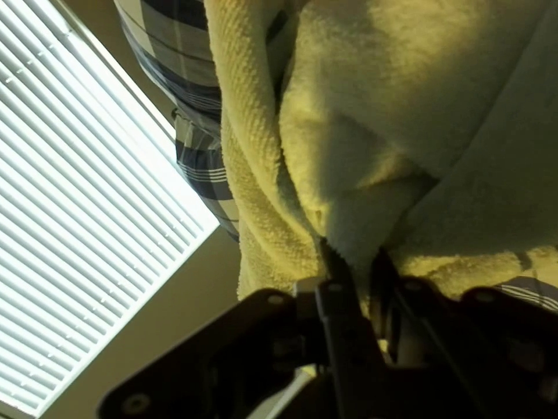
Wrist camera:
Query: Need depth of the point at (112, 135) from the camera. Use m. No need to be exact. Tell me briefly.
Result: The distance from the camera to the point at (112, 135) is 1.6 m.
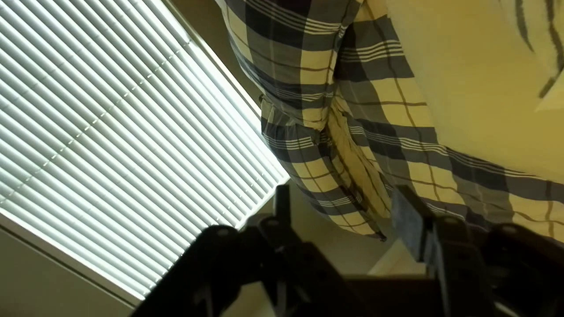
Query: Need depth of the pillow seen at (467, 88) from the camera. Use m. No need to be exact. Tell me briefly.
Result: The distance from the camera to the pillow seen at (467, 88) is 0.5 m.
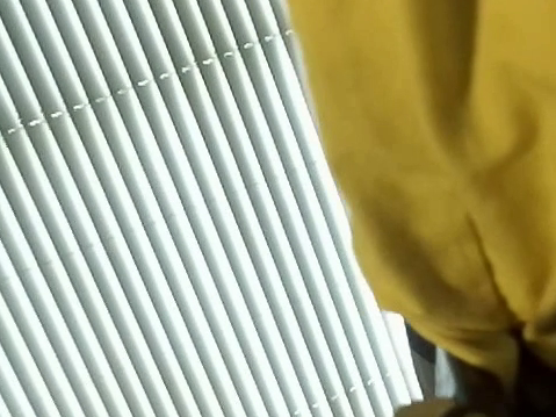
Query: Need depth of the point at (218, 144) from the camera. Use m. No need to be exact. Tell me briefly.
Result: The distance from the camera to the point at (218, 144) is 1.7 m.
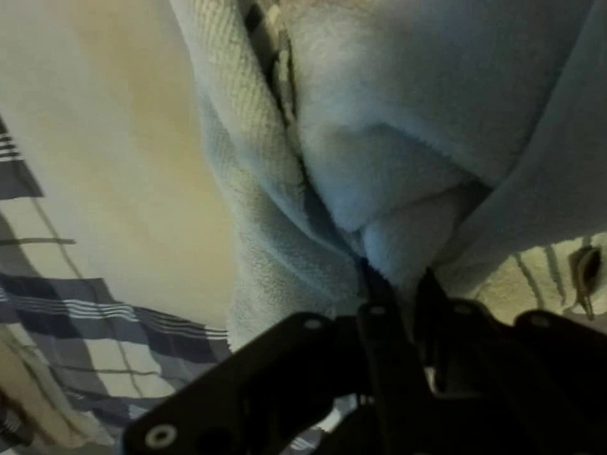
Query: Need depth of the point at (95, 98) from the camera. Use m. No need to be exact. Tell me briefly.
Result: The distance from the camera to the point at (95, 98) is 0.3 m.
